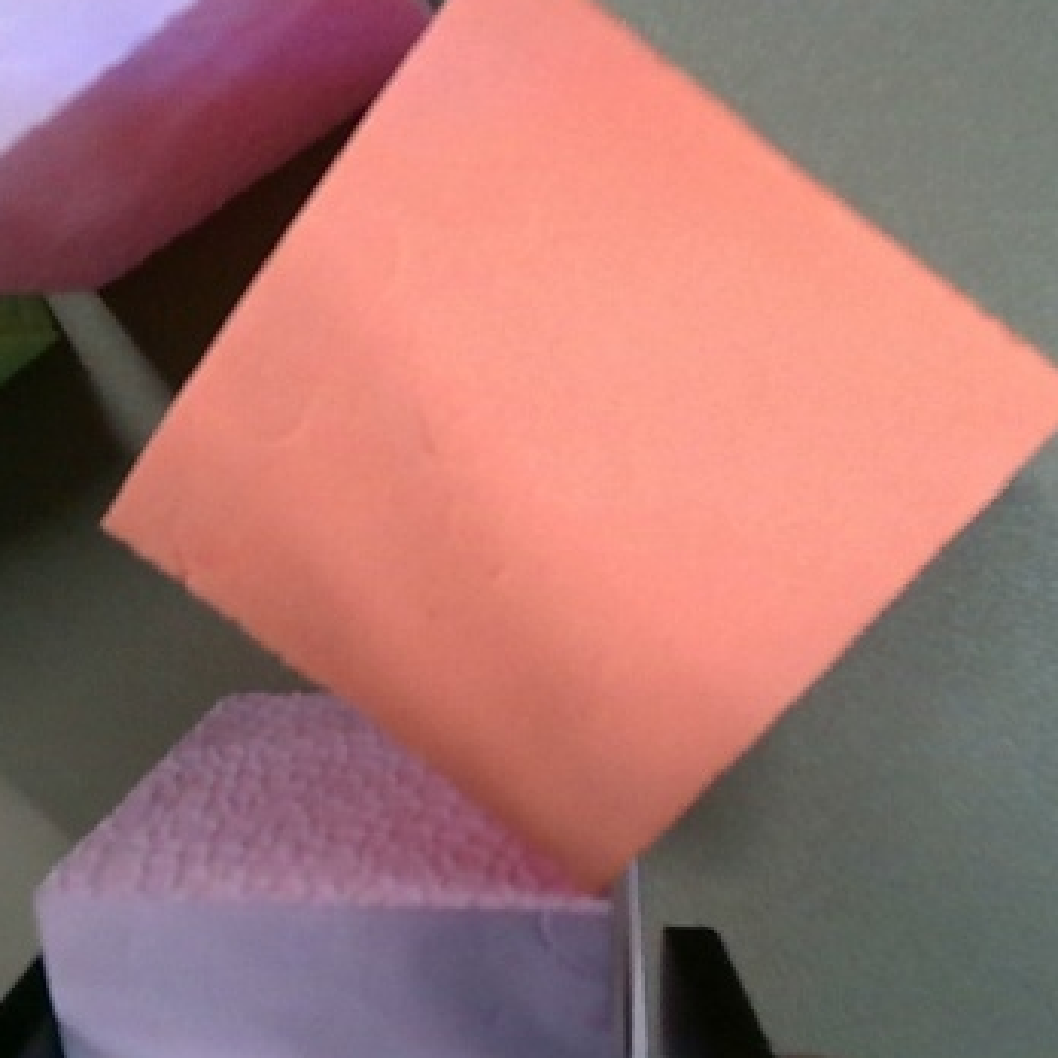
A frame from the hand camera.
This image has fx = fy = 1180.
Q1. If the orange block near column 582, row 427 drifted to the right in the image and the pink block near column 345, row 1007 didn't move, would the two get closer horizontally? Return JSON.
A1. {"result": "no"}

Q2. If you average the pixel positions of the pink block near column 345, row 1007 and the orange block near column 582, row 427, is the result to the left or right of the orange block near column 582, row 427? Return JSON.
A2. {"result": "left"}

